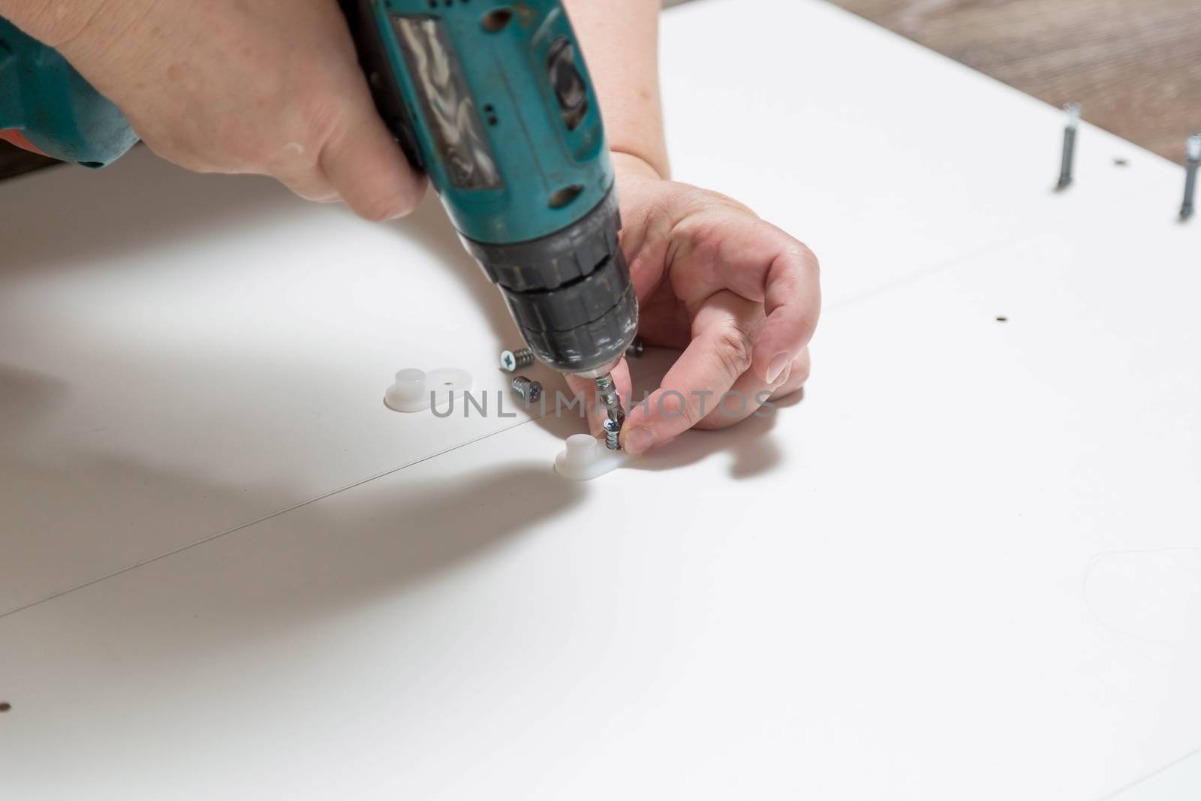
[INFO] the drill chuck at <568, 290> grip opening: 2 in
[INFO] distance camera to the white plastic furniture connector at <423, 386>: 27 in
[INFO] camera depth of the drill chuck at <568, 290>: 22 in
